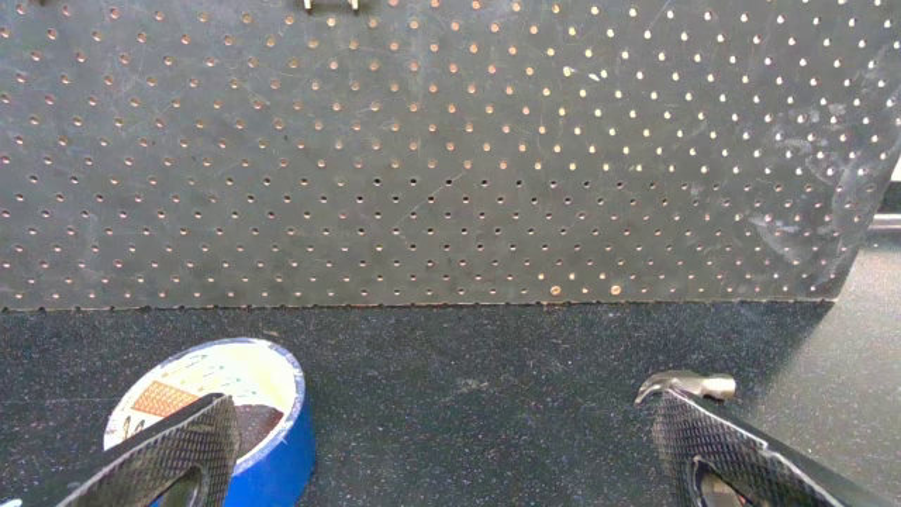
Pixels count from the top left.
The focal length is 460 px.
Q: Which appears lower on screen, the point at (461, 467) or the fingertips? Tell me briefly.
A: The point at (461, 467) is lower in the image.
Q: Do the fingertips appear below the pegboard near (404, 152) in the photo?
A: Yes.
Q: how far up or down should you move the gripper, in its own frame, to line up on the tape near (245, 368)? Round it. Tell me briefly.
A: Shift 11 cm down.
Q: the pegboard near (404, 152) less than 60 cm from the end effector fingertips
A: Yes
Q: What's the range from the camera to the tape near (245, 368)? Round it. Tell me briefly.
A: 26 cm from the camera.
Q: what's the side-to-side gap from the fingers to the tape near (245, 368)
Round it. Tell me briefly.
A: It comes to 12 cm left.
